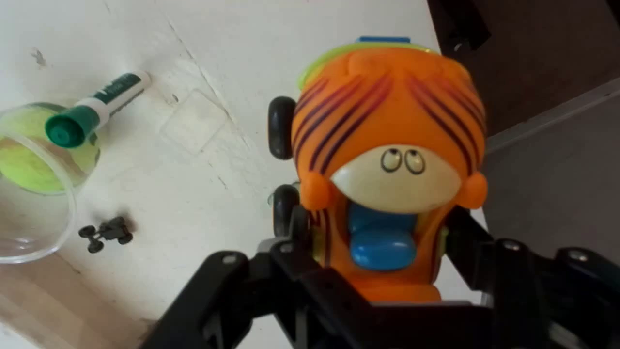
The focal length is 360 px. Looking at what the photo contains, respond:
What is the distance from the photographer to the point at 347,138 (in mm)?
123

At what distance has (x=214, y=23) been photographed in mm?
265

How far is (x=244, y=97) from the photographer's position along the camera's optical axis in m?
0.29

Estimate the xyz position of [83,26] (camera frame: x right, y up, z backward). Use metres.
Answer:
(-0.166, 0.109, -0.258)

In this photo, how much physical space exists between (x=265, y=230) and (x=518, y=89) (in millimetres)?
1481

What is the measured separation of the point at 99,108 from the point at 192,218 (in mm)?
162

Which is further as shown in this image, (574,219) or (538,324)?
(574,219)

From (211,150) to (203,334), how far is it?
0.25 m

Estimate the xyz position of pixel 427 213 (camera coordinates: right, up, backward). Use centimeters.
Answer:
(4.4, -1.4, -13.7)

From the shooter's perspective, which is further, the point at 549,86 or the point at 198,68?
the point at 549,86

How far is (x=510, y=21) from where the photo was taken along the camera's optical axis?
132.2cm

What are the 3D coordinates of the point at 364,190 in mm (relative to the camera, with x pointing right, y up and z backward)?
(18, -5, -123)

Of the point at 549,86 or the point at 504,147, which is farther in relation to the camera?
the point at 504,147

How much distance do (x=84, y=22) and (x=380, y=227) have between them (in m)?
0.26

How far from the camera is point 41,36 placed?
0.849 ft

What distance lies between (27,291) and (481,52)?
1511 millimetres

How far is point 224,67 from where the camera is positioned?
28.1cm

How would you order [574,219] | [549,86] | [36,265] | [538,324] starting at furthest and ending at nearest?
[549,86] > [574,219] > [36,265] > [538,324]

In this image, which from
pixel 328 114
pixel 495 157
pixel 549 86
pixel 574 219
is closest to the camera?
pixel 328 114

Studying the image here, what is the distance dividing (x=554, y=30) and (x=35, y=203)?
165.9 cm

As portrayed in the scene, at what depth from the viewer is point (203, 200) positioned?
0.34 meters

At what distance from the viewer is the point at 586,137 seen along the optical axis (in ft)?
4.70

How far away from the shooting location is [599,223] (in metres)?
1.28
